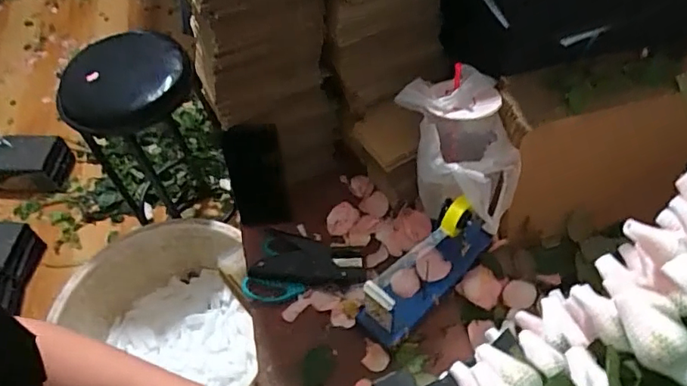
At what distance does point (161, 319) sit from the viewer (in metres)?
1.394

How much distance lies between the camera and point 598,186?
0.691 m

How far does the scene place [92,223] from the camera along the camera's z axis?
1.888 meters

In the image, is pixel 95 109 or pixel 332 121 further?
pixel 95 109

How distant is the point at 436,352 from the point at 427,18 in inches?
17.16

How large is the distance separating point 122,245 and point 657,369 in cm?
128.8

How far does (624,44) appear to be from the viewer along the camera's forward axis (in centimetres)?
62.1

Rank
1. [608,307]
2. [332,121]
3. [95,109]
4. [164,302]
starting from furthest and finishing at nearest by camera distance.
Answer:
[164,302] → [95,109] → [332,121] → [608,307]

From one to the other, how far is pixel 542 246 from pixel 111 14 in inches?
94.69

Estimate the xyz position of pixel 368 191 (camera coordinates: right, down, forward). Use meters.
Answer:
(0.039, -0.002, 0.797)

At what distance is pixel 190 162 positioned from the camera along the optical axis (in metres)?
1.861

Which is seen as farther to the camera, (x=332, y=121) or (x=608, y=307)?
(x=332, y=121)

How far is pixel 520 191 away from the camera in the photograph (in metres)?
0.680

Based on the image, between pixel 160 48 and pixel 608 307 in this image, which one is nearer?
pixel 608 307

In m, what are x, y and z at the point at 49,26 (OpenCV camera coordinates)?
(-1.412, -0.798, 2.507)

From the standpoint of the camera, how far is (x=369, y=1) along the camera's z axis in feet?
2.166

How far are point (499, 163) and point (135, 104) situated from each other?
0.792 metres

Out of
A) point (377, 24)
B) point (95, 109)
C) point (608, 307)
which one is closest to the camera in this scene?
point (608, 307)

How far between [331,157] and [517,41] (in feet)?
1.169

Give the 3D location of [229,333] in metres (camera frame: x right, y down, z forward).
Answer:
(-0.302, 0.373, 1.386)

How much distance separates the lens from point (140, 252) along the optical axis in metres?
1.424

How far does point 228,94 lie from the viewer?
0.660 m

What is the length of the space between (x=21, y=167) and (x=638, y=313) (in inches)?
79.16
